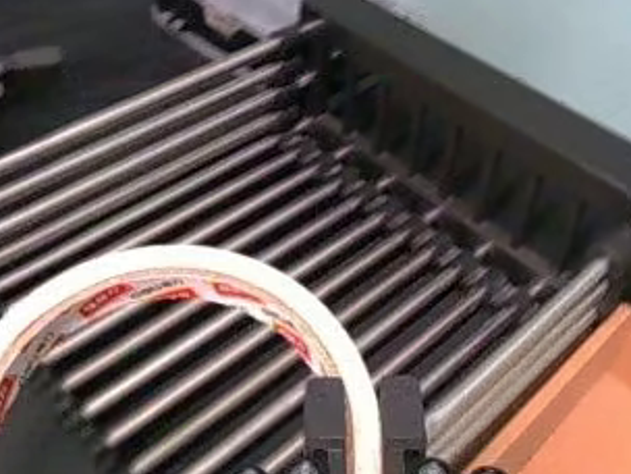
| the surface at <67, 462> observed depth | 227 mm |
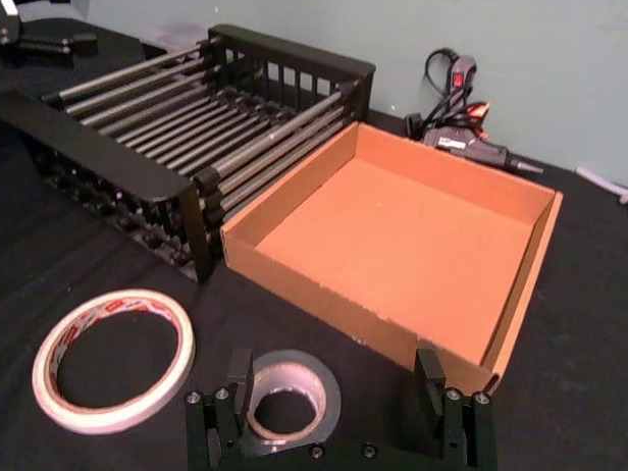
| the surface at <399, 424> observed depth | 228 mm |
